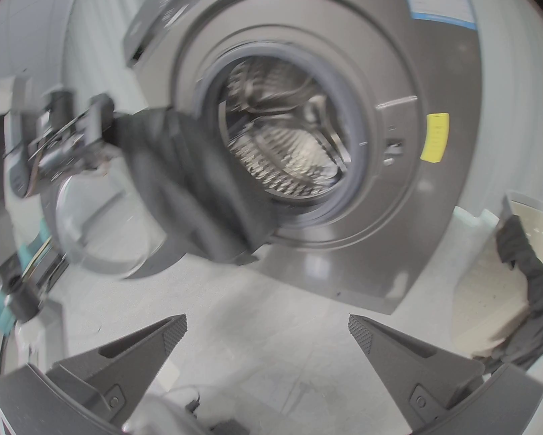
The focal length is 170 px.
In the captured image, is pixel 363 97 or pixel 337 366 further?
pixel 337 366

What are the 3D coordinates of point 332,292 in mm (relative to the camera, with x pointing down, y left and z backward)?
(210, -175, -454)

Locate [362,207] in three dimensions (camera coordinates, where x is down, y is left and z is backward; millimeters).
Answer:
(-17, -139, -250)

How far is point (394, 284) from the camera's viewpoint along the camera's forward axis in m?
0.307

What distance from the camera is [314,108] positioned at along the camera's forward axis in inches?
17.25

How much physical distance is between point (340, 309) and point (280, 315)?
0.625 ft

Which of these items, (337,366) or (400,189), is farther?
(337,366)

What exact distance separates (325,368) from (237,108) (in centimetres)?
81.0

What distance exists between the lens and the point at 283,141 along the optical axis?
22.46 inches

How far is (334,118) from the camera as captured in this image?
0.430 m

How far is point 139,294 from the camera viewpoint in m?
0.717

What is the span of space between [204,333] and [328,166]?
714 mm

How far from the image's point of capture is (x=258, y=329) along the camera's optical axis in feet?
1.596

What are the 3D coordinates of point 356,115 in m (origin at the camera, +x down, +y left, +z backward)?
(-0.119, -0.098, -0.176)

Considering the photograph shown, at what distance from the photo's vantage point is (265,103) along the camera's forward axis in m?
0.502

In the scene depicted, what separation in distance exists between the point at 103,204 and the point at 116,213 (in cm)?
3.8

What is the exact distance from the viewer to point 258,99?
0.504 meters

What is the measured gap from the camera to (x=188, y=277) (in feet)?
2.400

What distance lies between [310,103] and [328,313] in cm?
61.1

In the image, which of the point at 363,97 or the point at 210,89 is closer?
the point at 363,97

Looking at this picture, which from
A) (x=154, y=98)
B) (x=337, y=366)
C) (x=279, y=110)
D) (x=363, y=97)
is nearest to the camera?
(x=363, y=97)

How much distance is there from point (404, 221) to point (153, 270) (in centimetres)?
60.2

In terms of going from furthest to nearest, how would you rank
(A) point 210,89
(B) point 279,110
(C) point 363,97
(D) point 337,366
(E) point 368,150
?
(B) point 279,110
(D) point 337,366
(A) point 210,89
(E) point 368,150
(C) point 363,97
